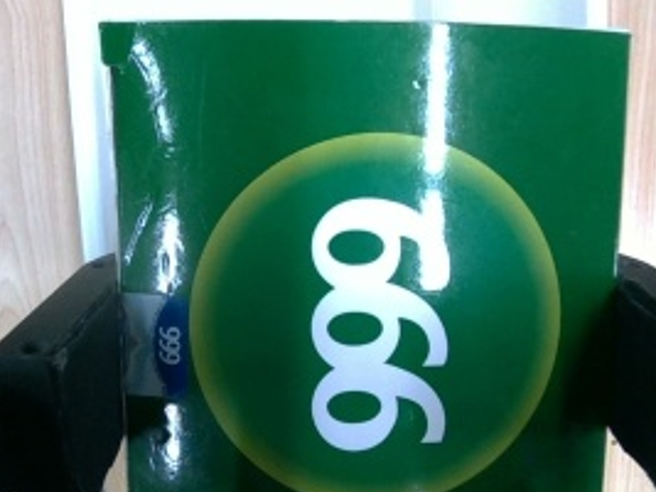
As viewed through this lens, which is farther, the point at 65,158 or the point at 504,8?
the point at 504,8

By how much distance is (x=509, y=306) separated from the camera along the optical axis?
3.17 inches

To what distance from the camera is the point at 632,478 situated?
0.36 metres

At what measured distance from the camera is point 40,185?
0.917 feet

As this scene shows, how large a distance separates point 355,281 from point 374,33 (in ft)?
0.11

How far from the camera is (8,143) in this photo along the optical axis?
0.902 feet

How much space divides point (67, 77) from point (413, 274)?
0.27 m

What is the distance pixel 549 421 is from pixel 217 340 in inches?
2.09

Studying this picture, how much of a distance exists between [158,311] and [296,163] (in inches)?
1.17

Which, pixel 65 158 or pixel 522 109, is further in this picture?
pixel 65 158

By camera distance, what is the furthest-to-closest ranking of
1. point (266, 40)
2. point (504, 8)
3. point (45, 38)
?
point (504, 8) > point (45, 38) > point (266, 40)

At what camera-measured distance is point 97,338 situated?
0.07m

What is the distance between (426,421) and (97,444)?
4.8 centimetres

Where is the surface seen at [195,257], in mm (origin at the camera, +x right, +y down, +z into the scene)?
(-19, 2, 77)

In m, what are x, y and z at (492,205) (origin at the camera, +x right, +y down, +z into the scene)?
(0.024, -0.006, 0.078)

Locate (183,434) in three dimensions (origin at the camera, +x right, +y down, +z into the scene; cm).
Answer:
(-2.2, 2.9, 8.1)

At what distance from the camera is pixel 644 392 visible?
0.257 ft

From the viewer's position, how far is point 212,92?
0.242 ft

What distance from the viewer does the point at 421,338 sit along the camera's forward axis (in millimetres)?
80

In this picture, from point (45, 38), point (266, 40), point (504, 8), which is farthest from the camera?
point (504, 8)

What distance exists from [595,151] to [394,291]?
36 millimetres

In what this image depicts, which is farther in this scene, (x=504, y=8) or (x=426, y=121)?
(x=504, y=8)

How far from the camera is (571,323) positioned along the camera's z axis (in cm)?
8.3
